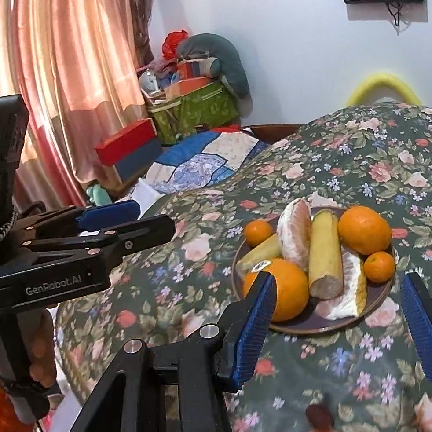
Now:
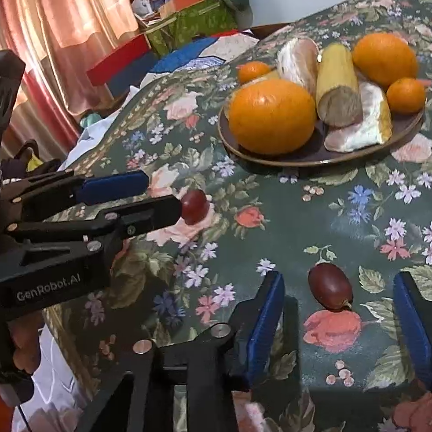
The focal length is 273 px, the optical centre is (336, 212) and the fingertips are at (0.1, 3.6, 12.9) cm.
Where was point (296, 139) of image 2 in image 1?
[294, 313]
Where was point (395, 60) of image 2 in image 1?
[371, 240]
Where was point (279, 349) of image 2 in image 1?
out of view
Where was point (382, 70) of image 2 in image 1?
[360, 247]
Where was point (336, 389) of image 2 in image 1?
out of view
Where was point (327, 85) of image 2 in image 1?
[317, 272]
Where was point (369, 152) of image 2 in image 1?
[347, 323]
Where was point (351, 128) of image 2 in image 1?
[335, 300]
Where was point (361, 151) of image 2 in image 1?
[342, 321]
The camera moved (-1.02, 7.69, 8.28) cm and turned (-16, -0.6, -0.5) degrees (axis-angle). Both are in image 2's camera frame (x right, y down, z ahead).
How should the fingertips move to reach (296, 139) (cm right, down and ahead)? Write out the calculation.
Match in image 1: (294, 313)
Lens distortion: too large to triangulate
Estimated depth: about 18.8 cm
Right of the camera: about -2.8 cm
Down from the camera: about -5.2 cm
From the fingertips = (right, down, depth) - fingertips = (-2.8, -5.2, 18.8) - (0.1, 3.6, 12.9) = (-2.9, -8.8, 5.9) cm
Is that point where the fingertips would close? no
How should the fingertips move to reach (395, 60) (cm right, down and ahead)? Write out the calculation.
Match in image 1: (371, 240)
Lens distortion: too large to triangulate
Estimated depth: about 20.5 cm
Right of the camera: about 5.0 cm
Down from the camera: about -13.1 cm
From the fingertips = (right, down, depth) - fingertips = (5.0, -13.1, 20.5) - (0.1, 3.6, 12.9) = (4.9, -16.7, 7.6) cm
Is that point where the fingertips would close? no
